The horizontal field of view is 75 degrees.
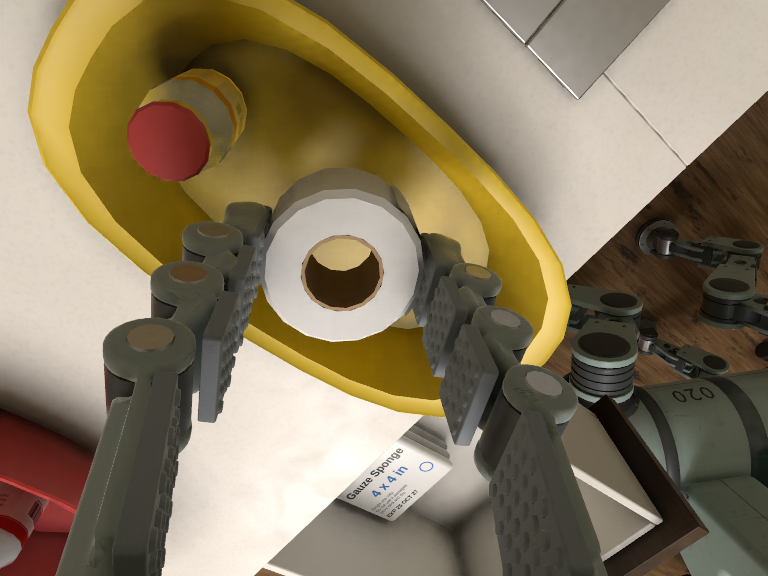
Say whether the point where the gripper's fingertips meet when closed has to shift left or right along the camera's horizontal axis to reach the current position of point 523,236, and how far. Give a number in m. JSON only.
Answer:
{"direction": "right", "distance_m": 0.061}

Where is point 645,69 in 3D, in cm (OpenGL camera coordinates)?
(9.7, 8.1, -18.6)

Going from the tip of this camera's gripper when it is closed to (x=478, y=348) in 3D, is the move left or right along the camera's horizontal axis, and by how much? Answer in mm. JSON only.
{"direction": "right", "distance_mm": 33}

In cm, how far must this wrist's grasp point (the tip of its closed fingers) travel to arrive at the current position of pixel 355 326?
1.9

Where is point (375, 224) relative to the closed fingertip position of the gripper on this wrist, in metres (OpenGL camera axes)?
(0.010, 0.015, 0.007)

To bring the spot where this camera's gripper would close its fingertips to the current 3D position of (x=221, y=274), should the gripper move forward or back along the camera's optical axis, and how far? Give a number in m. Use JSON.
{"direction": "back", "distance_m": 0.036}

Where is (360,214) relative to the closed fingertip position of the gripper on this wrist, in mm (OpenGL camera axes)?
(5, 17, 8)

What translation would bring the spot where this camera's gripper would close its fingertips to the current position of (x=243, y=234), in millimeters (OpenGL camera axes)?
(-26, 11, 14)

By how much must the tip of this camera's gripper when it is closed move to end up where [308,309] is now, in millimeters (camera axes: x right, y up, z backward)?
(-11, -10, -5)

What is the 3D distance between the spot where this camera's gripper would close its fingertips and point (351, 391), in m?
0.067

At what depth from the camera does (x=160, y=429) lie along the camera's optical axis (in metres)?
0.072

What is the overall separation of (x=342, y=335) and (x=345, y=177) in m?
0.049

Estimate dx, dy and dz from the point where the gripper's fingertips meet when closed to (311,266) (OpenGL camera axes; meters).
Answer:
(-0.012, 0.004, -0.016)

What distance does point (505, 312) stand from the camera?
0.124 meters

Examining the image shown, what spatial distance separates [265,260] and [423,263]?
0.153 ft

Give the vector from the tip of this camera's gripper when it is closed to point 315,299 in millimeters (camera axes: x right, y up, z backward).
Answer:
(-9, -7, -4)

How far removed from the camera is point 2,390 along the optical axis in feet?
0.753

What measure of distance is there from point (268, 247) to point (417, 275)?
4.5 cm

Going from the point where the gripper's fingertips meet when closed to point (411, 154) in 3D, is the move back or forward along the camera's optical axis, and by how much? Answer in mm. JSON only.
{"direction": "forward", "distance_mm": 42}

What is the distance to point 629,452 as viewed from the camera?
0.487 m
